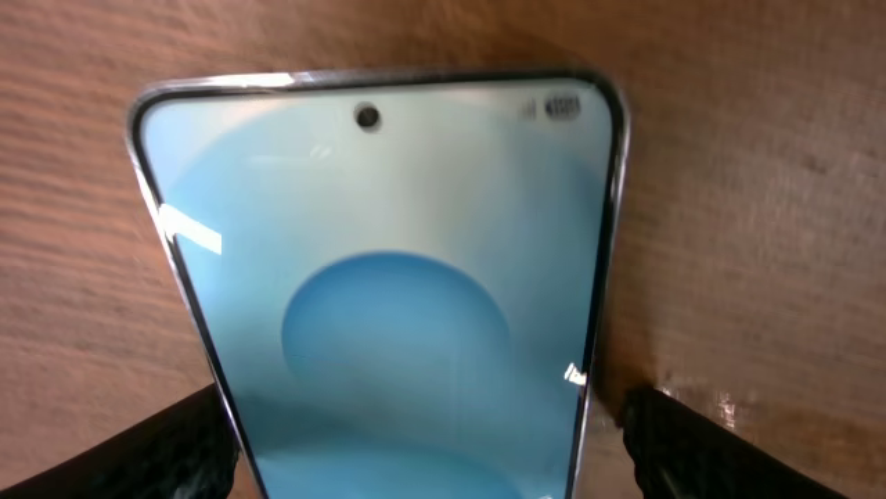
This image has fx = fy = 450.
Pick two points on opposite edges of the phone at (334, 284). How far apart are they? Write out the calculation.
Actual span ≈ 7.2 cm
Endpoints: (179, 284), (604, 284)
Span in the image = 604 - 179 = 425 px
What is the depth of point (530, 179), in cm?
6.6
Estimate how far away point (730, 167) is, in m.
0.072
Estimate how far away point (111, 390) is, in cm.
9.4
